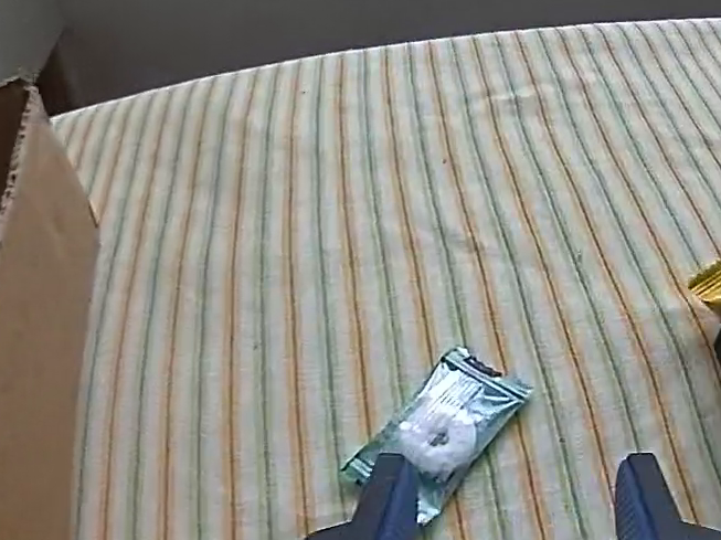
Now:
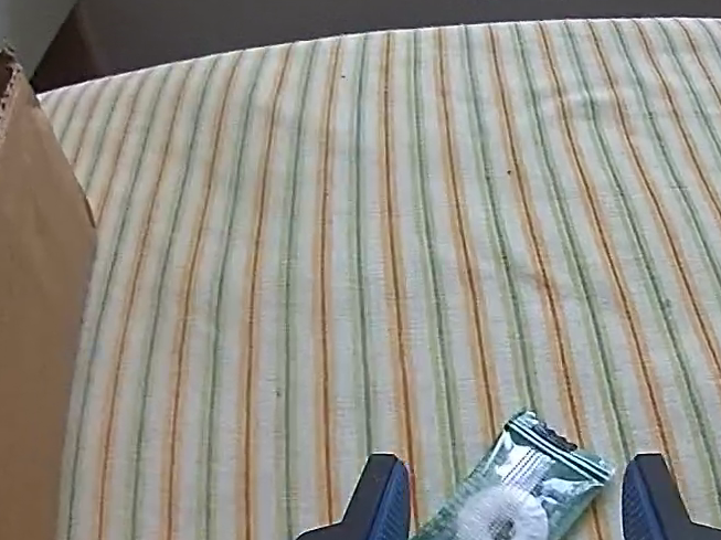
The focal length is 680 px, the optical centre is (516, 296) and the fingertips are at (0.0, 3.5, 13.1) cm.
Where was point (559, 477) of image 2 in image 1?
[486, 396]
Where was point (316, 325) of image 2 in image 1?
[285, 290]
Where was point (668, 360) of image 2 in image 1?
[580, 302]
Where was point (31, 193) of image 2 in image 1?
[49, 192]
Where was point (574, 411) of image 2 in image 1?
[499, 345]
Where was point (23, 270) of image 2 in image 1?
[44, 248]
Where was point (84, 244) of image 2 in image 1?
[89, 239]
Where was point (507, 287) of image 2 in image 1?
[443, 252]
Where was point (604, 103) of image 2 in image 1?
[527, 99]
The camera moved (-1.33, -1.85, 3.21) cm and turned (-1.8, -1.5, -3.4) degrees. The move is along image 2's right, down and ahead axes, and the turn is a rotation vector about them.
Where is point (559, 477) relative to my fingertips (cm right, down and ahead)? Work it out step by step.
Match in image 1: (486, 396)
Lens distortion: small
Corrected for the turn = (486, 396) rotated by (1.8, 1.5, 3.4) degrees = (499, 373)
Shift in y = 373 − 477 = -104 px
Pixels from centre = 373 − 296 = 77 px
Depth = (focal length × move down − pixels from centre × move ahead) / shift = (680 × (-1.85) − 77 × 3.21) / (-104) = (-1258 − 247.17) / (-104) = -1505.17 / (-104) = 14.5 cm
Right of the camera ≈ 1.0 cm
Down from the camera ≈ 4.0 cm
Offset = (right, down, depth) − fingertips = (1.0, 4.0, 14.5) − (0.0, 3.5, 13.1) = (1.0, 0.5, 1.4) cm
Is that point where the fingertips would close? maybe
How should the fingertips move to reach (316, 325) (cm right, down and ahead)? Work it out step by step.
Match in image 1: (285, 290)
Lens distortion: small
Corrected for the turn = (285, 290) rotated by (1.8, 1.5, 3.4) degrees = (306, 256)
Shift in y = 256 − 325 = -69 px
Pixels from centre = 256 − 296 = -40 px
Depth = (focal length × move down − pixels from centre × move ahead) / shift = (680 × (-1.85) − (-40) × 3.21) / (-69) = (-1258 − (-128.4)) / (-69) = -1129.6 / (-69) = 16.4 cm
Right of the camera ≈ -5.0 cm
Down from the camera ≈ 0.7 cm
Offset = (right, down, depth) − fingertips = (-5.0, 0.7, 16.4) − (0.0, 3.5, 13.1) = (-5.0, -2.8, 3.3) cm
Is that point where the fingertips would close? no
